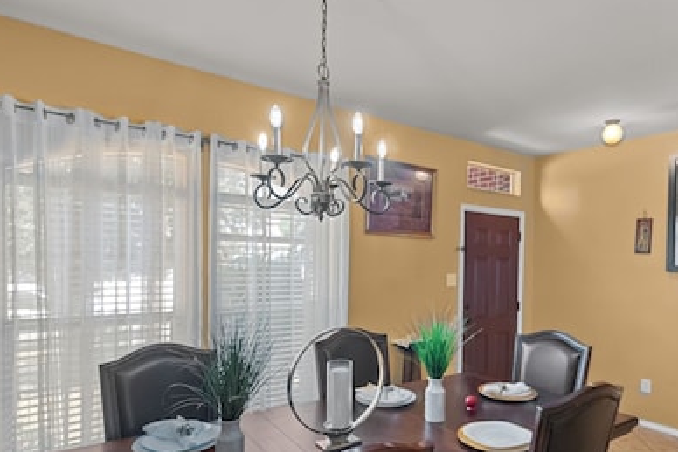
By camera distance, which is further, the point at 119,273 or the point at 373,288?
the point at 373,288

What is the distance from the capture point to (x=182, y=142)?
2.96 metres

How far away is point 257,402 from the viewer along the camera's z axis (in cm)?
304

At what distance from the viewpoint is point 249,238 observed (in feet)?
10.2

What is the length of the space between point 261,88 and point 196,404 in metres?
2.10

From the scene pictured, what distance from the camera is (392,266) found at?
12.4 feet

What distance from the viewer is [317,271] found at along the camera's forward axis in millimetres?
3311

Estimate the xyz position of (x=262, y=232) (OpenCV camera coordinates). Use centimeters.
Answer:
(-46, 6, 315)

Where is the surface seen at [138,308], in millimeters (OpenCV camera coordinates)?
(-1058, 463, 2725)

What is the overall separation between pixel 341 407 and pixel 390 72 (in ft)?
6.88

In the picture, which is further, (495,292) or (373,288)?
(495,292)

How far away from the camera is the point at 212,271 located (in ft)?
9.68

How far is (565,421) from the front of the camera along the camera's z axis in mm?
1294

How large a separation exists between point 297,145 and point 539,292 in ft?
9.45

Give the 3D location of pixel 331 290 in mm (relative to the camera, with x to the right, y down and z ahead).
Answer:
(-35, 468, 3348)

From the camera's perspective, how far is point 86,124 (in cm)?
270

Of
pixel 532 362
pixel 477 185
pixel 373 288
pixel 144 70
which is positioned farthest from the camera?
pixel 477 185

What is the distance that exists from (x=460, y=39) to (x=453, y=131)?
65.1 inches

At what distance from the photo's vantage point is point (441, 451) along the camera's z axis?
152 cm

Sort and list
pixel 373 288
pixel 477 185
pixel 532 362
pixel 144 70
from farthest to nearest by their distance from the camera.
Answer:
pixel 477 185, pixel 373 288, pixel 144 70, pixel 532 362

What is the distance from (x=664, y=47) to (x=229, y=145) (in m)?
2.50

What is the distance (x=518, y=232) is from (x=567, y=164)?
0.81 meters

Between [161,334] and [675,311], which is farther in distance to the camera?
[675,311]
